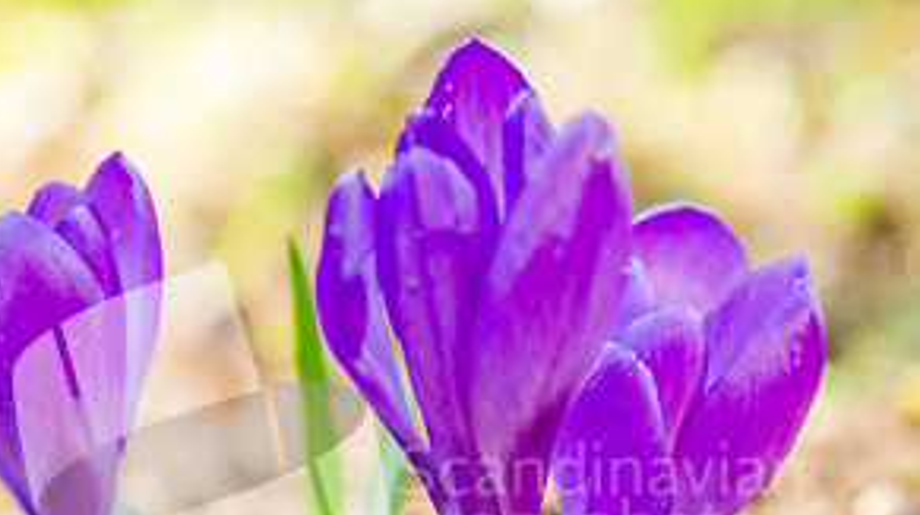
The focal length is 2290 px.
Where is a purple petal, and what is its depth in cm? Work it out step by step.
Position in the image: (548, 301)
Opposite edges: (516, 510), (595, 118)
Apparent size = √((595 - 516)² + (510 - 118)²) = 400 px
Actual size ≈ 3.6 cm
Depth = focal length · actual size / apparent size = 2290 · 3.6 / 400 = 20.6 cm
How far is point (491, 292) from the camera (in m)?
0.20
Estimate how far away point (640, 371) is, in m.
0.22
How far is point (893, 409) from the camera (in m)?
0.36
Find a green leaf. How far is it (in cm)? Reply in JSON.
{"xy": [317, 453], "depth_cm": 25.8}
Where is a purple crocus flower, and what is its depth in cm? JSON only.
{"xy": [482, 308], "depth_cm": 20.5}
